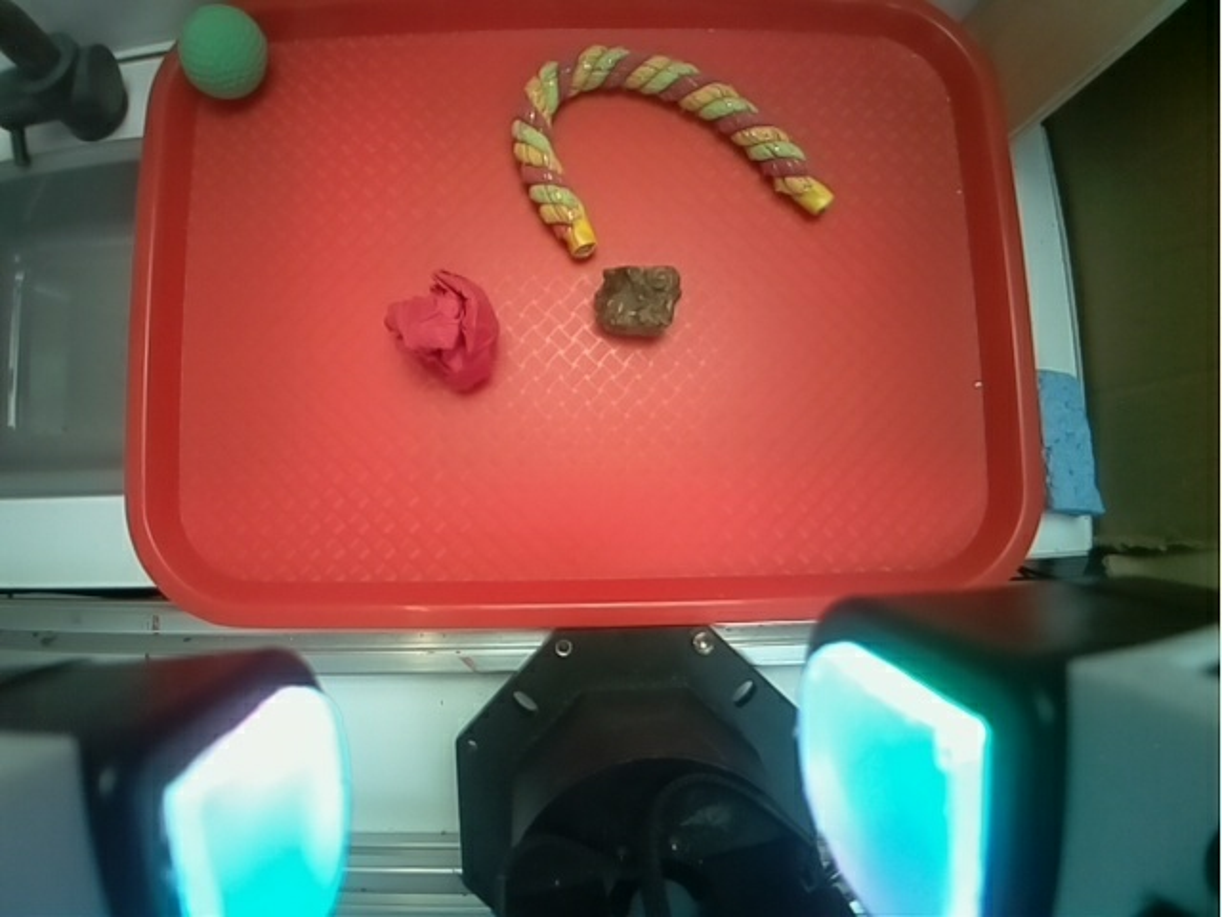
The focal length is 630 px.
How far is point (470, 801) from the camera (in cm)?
25.2
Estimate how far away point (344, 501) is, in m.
0.276
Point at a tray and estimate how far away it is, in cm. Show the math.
Pixel: (860, 516)
Edges: (132, 314), (1028, 314)
Apparent span = 1028 - 132 = 896 px
Actual span ~ 39.8 cm
Depth = focal length * actual span / apparent span = 630 * 39.8 / 896 = 28.0 cm
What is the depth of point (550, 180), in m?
0.269
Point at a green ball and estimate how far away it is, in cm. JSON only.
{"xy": [224, 50], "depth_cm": 26.2}
